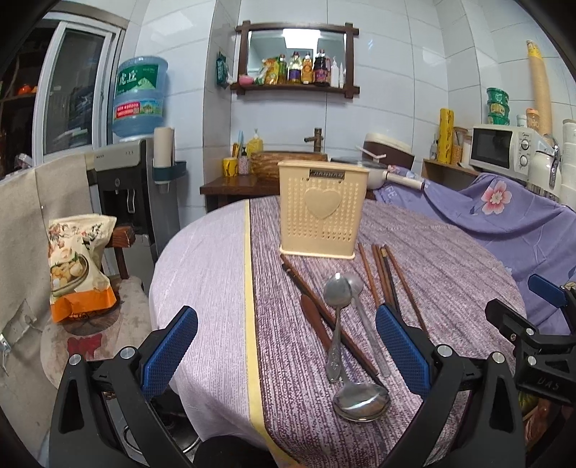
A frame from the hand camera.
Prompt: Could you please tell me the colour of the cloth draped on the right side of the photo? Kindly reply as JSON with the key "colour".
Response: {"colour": "purple"}

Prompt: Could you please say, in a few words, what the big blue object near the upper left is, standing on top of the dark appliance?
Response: A large water bottle

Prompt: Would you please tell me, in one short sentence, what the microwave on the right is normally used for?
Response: It is normally used for heating or cooking food.

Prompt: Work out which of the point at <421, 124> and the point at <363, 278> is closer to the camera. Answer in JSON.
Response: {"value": "point at <363, 278>"}

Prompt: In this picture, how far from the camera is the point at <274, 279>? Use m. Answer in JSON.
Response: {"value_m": 0.315}

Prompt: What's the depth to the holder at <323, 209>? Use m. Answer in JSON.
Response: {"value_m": 0.341}

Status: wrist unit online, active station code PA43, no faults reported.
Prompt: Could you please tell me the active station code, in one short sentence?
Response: The active station code is PA43.

